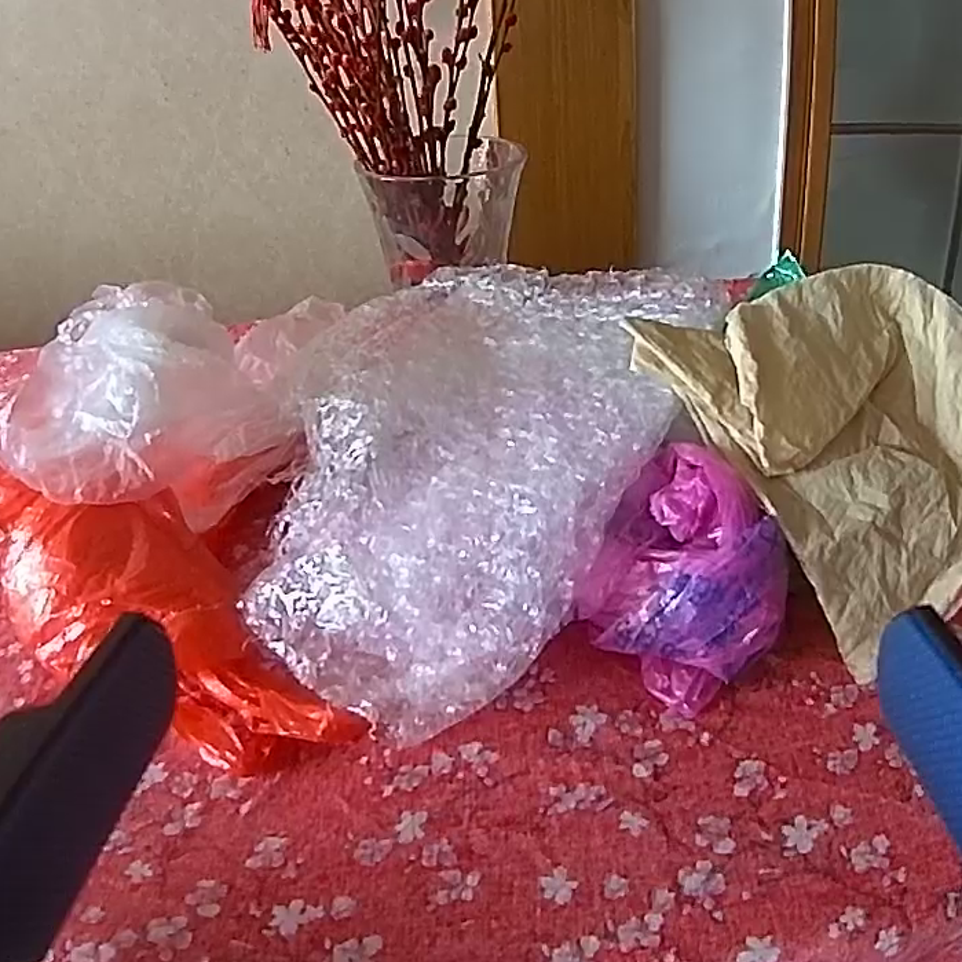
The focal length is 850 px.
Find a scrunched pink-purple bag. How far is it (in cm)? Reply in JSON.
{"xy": [698, 570], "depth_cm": 23.3}
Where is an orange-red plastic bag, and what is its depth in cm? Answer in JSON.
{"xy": [127, 577], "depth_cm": 24.1}
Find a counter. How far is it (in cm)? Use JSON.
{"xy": [485, 893], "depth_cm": 18.6}
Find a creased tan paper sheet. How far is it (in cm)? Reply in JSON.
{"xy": [870, 439], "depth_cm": 26.3}
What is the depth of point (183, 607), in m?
0.238
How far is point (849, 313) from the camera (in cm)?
28.1
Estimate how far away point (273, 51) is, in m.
0.849
